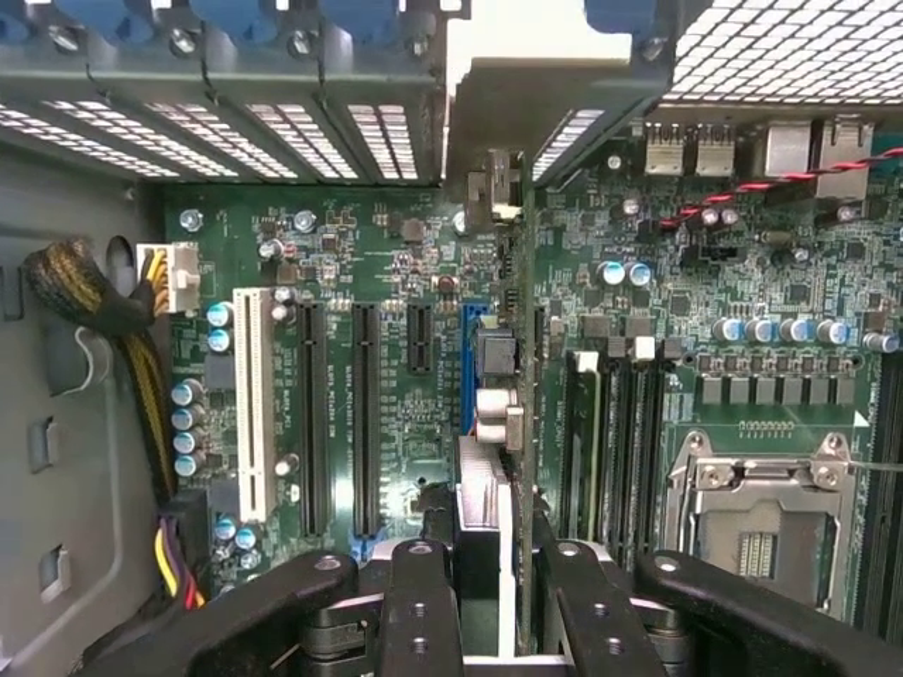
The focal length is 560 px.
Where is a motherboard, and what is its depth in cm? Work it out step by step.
Pixel: (707, 351)
Edge pixels: (173, 362), (878, 394)
Size in the image = √((878 - 173)² + (394 - 362)²) = 706 px
True size ≈ 27.4 cm
Depth = focal length · true size / size in the image = 560 · 27.4 / 706 = 21.7 cm
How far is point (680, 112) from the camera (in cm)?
17.4
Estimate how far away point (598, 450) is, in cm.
21.3
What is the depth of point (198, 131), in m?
0.133
